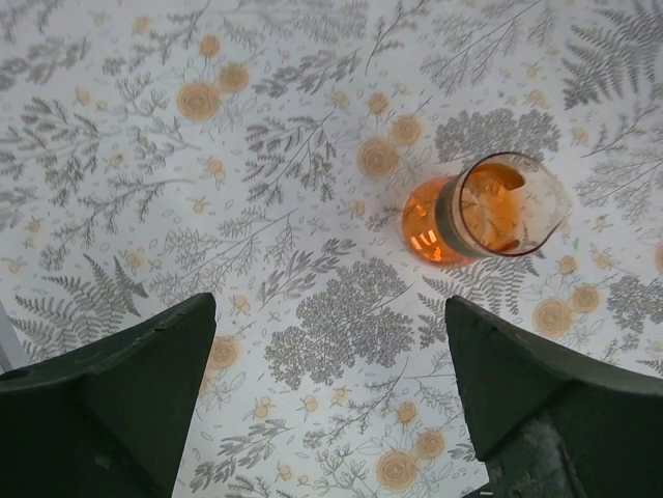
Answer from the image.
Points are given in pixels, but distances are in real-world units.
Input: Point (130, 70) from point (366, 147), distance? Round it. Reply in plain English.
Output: The Euclidean distance from point (130, 70) to point (366, 147) measures 24 cm.
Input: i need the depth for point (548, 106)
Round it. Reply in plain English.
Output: The distance from the camera to point (548, 106) is 41 cm.
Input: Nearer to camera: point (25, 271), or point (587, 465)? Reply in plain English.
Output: Of point (25, 271) and point (587, 465), nearest the camera position is point (587, 465).
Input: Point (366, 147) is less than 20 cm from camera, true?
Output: No.
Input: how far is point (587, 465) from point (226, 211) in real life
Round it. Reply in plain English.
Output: Going straight from point (226, 211) to point (587, 465) covers 36 cm.
